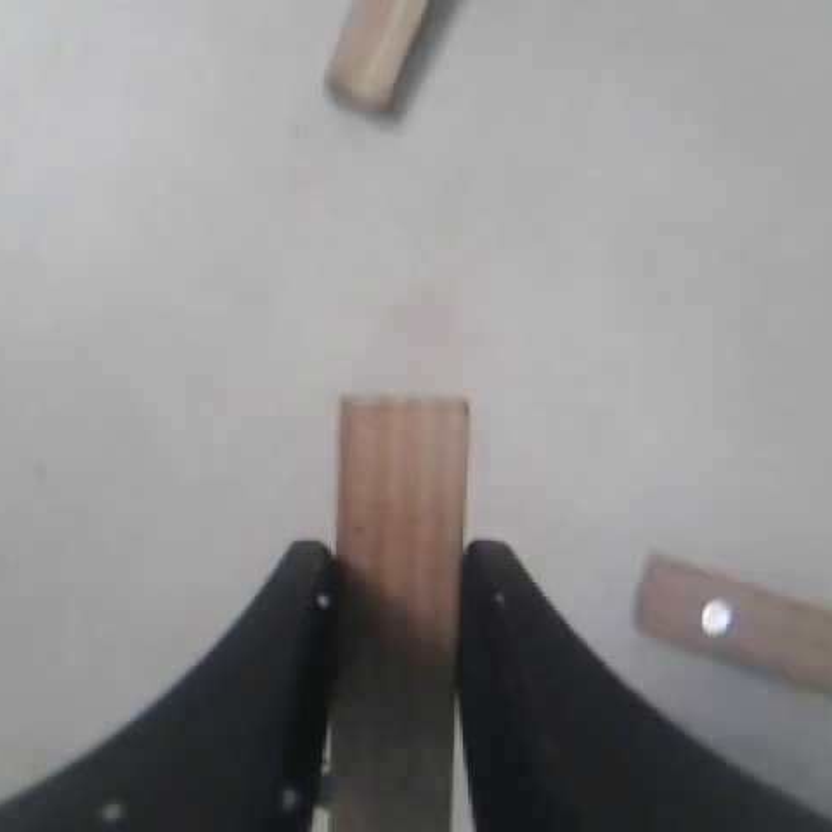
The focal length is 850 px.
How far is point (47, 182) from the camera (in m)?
0.219
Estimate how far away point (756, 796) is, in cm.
6.0
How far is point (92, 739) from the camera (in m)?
0.219
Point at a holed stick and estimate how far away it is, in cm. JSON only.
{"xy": [798, 638], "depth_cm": 20.9}
